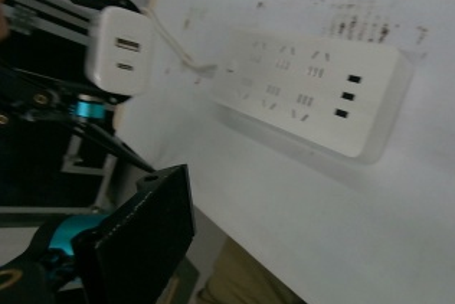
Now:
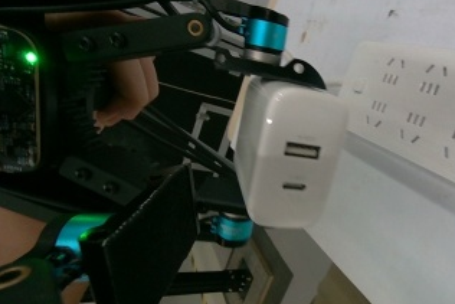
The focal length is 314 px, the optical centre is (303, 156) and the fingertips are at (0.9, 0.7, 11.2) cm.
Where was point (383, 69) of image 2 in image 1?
[250, 51]
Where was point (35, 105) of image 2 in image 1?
out of view
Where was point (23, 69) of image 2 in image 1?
out of view
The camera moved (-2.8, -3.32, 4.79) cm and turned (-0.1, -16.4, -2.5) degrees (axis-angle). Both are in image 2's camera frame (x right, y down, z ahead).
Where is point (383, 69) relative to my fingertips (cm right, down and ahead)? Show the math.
Match in image 1: (250, 51)
Lens distortion: small
Corrected for the turn = (250, 51) rotated by (0.1, 16.4, 2.5) degrees = (345, 51)
Disparity in x = 345 - 383 = -38 px
Pixels from centre = 345 - 303 = 42 px
Depth = (focal length × move right - pixels from centre × move ahead) / disparity = (314 × (-2.8) - 42 × 4.79) / (-38) = (-879.2 - 201.18) / (-38) = -1080.38 / (-38) = 28.4 cm
Right of the camera = (x - centre x) × depth / focal length = (383 - 303) × 28.4 / 314 = 7.2 cm
Down from the camera = (y - centre y) × depth / focal length = (69 - 156) × 28.4 / 314 = -7.9 cm
From the fingertips = (right, down, depth) - fingertips = (7.2, -7.9, 28.4) - (0.9, 0.7, 11.2) = (6.3, -8.6, 17.2) cm
Would the fingertips close on that exact spot? no
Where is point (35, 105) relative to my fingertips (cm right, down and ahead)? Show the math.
Match in image 1: out of view, so can't triangulate
Depth by eye ≈ 8.6 cm
Right of the camera = (x - centre x) × depth / focal length = (35 - 303) × 8.6 / 314 = -7.3 cm
Down from the camera = (y - centre y) × depth / focal length = (105 - 156) × 8.6 / 314 = -1.4 cm
From the fingertips = (right, down, depth) - fingertips = (-7.3, -1.4, 8.6) - (0.9, 0.7, 11.2) = (-8.2, -2.1, -2.6) cm
Would the fingertips close on that exact spot? no
